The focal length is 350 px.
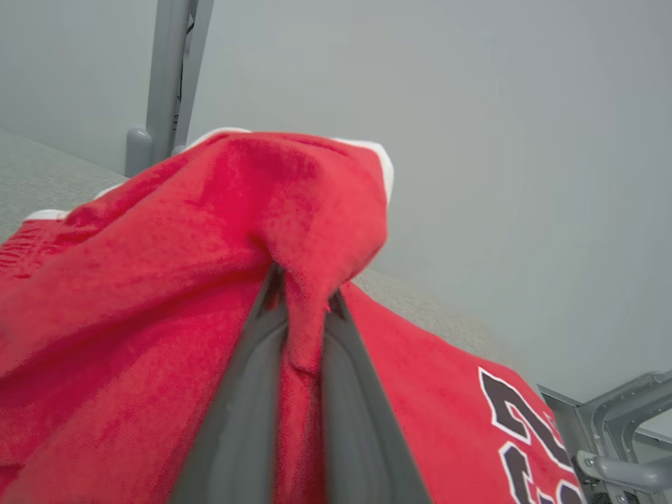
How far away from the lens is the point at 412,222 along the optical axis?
21.69 inches

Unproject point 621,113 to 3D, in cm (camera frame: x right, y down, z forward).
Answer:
(34.6, -16.8, 43.1)

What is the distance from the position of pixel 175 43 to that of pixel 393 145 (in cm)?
30.3

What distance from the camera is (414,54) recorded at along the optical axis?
1.296 ft

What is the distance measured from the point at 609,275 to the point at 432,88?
459 millimetres

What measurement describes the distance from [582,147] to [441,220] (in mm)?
198

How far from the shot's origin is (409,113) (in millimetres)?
439

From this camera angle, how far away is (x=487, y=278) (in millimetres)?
624

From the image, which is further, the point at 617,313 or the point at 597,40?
the point at 617,313

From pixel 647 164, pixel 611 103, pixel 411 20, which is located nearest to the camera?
pixel 411 20

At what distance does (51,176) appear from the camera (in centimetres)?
20.5

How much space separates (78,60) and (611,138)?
692 mm

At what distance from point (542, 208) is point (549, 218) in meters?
0.024

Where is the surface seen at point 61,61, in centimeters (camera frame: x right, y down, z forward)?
(-35.8, -25.0, 40.0)

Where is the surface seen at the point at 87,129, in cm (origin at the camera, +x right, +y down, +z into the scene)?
(-36.4, -18.0, 46.0)

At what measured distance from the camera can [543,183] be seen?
499 millimetres

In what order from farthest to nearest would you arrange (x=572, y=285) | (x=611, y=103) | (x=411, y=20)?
(x=572, y=285) → (x=611, y=103) → (x=411, y=20)

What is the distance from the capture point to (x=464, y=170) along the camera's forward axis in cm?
49.0

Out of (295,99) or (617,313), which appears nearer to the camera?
(295,99)

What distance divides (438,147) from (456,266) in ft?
0.741

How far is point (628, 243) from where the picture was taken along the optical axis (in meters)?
0.563

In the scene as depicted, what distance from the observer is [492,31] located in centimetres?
37.9

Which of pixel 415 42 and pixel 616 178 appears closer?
pixel 415 42
